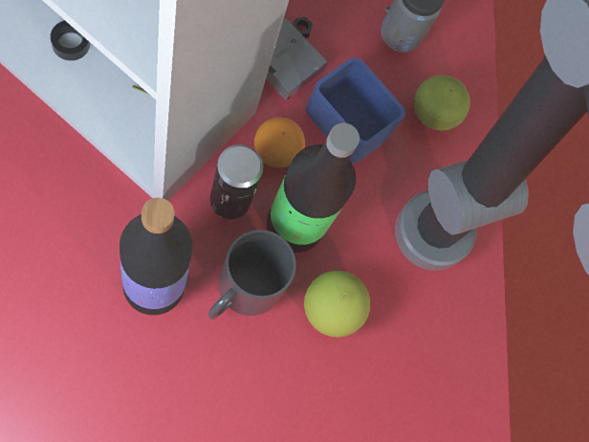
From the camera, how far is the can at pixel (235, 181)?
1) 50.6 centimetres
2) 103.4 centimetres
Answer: 2) 103.4 centimetres
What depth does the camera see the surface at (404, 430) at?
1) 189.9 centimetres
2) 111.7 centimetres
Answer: 2) 111.7 centimetres
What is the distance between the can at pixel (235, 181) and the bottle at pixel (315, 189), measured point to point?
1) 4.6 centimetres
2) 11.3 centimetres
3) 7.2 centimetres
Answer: 2) 11.3 centimetres
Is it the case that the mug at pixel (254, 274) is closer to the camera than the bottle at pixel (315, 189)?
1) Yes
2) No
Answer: 2) No
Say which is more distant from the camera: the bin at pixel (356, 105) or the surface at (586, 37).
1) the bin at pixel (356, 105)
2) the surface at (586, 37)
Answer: 1) the bin at pixel (356, 105)
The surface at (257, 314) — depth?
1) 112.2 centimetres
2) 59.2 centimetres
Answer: 1) 112.2 centimetres
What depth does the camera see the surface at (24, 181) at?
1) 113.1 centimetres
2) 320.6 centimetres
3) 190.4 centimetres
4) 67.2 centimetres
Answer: 1) 113.1 centimetres
